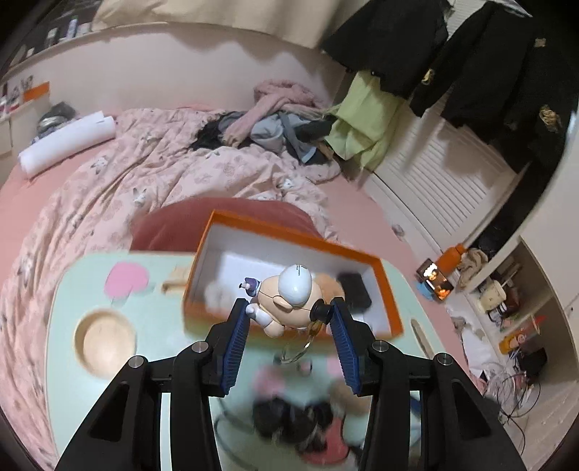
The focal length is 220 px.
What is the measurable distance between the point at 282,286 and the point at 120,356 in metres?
0.19

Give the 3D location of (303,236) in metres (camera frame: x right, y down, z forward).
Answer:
(0.016, -0.010, 0.270)

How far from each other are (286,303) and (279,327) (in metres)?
0.01

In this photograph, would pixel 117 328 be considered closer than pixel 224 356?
No

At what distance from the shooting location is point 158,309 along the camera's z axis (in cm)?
20.5

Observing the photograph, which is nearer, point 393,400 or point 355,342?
point 393,400

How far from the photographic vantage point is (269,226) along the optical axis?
261mm

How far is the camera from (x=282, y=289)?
4.18 inches

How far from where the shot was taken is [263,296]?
0.357ft

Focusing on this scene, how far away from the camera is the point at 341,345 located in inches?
3.40

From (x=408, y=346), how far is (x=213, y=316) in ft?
0.89

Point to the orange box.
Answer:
(389, 290)

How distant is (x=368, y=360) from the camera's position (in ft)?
0.23

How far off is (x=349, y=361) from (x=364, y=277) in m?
0.25

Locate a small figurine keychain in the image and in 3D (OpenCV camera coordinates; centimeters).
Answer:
(288,299), at (-0.1, 2.7, 10.5)

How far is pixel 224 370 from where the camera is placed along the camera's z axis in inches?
2.56

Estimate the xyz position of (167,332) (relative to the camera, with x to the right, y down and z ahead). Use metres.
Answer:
(-0.127, 0.092, 0.193)

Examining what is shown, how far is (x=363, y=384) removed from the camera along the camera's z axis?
60 mm

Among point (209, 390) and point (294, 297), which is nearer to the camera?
point (209, 390)
